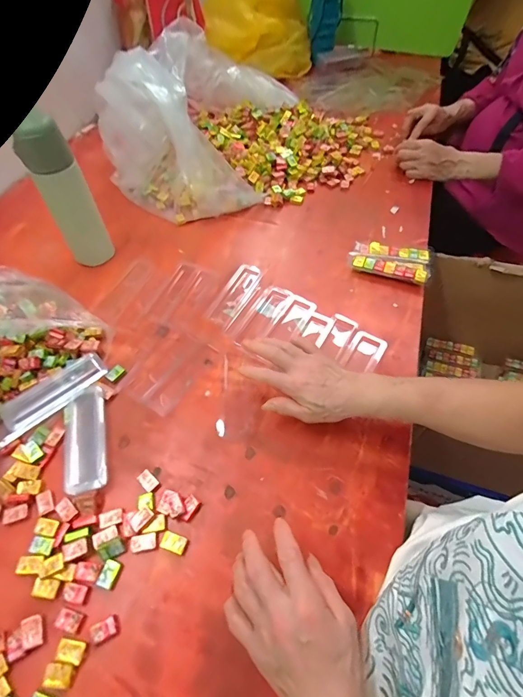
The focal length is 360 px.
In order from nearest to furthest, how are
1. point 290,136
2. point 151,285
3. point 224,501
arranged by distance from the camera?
point 224,501, point 151,285, point 290,136

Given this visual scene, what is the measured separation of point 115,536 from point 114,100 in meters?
0.717

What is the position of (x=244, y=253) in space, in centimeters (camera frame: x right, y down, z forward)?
(-3.2, -17.8, 66.7)

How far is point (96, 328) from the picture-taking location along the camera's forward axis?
1.791 feet

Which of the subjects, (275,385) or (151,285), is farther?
(151,285)

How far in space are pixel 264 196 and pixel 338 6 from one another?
2.584 feet

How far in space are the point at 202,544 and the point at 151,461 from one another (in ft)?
0.390

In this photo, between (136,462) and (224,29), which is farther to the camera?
(224,29)

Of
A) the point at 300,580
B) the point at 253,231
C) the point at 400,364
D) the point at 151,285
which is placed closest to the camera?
the point at 300,580

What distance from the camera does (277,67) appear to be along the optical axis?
3.441 ft

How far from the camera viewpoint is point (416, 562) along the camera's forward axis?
296 mm

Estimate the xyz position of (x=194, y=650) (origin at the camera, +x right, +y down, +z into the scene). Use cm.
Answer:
(-6.5, 29.3, 34.5)

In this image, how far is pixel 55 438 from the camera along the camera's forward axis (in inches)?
18.25

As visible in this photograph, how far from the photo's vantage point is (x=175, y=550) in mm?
386

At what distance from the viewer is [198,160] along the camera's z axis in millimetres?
665

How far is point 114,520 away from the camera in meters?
0.407

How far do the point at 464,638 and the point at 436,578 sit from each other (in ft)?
0.152

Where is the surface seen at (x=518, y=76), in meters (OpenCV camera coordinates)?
(0.583, -0.618, 0.807)

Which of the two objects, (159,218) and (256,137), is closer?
(159,218)

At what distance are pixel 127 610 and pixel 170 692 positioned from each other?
8.1 centimetres

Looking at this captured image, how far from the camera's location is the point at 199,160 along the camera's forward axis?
2.183 feet

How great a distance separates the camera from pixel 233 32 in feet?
3.325

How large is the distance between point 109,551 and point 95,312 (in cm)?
36.1
